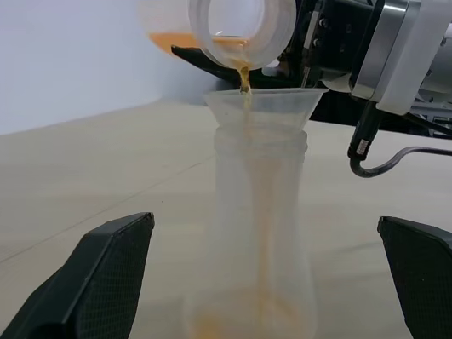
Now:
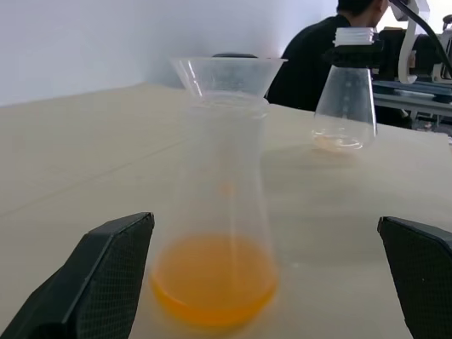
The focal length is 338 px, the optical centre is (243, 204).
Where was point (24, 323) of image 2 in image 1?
on the gripper
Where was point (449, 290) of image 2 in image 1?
on the gripper
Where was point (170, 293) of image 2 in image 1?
[205, 333]
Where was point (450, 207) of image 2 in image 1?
out of view
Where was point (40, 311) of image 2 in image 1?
on the gripper
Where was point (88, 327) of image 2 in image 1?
on the gripper
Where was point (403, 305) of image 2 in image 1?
on the gripper
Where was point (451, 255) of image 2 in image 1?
on the gripper
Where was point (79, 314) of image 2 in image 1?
on the gripper
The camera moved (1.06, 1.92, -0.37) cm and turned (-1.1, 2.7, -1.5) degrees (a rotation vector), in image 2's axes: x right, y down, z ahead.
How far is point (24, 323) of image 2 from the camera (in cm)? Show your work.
Match in image 1: it moves with the camera, so can't triangulate
Depth ≈ 5.5 cm
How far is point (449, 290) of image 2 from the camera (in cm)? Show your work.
Match in image 1: it moves with the camera, so can't triangulate
Depth ≈ 6.9 cm
